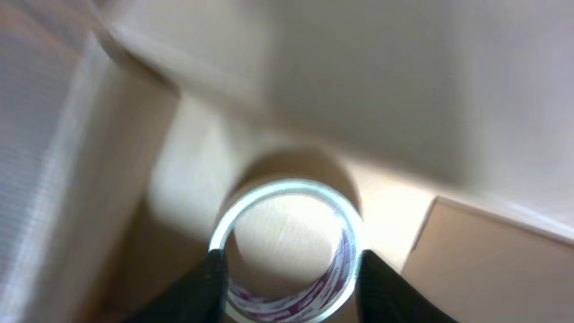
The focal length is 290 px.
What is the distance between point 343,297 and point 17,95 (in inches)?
8.00

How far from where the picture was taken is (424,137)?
0.20m

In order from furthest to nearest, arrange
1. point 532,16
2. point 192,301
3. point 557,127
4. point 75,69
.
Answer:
point 557,127, point 532,16, point 75,69, point 192,301

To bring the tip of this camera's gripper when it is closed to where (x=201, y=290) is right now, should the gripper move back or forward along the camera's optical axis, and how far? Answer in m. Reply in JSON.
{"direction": "back", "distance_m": 0.025}

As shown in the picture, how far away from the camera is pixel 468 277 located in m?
0.16

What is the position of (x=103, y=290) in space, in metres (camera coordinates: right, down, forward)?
(-0.107, 0.074, 0.165)

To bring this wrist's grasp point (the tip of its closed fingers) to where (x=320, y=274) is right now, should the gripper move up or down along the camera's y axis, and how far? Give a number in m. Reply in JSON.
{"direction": "down", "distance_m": 0.042}

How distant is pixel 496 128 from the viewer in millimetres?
211

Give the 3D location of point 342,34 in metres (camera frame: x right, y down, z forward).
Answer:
(0.032, -0.077, 0.175)

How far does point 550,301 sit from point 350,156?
11.6cm

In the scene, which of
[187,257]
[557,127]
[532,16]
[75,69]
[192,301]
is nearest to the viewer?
[192,301]

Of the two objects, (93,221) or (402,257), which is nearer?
(93,221)

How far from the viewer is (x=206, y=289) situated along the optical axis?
2.91 inches

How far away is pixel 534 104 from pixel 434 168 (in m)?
0.10

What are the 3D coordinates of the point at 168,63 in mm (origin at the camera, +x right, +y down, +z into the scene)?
(-65, -53, 156)

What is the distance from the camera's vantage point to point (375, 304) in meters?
0.07

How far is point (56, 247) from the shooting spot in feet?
0.51

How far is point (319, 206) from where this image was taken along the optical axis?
7.41 inches

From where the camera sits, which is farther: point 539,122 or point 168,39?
point 539,122

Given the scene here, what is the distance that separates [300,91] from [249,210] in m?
0.08

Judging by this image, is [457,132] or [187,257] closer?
[187,257]

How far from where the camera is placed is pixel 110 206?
16.0 centimetres

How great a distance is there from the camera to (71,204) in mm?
155

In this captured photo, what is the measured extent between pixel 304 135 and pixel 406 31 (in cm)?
9.3

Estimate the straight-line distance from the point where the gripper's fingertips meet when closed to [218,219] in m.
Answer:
0.09

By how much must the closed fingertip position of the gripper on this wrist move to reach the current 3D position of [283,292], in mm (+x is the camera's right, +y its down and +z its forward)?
(-3, 52, 96)

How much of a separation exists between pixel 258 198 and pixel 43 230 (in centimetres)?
11.6
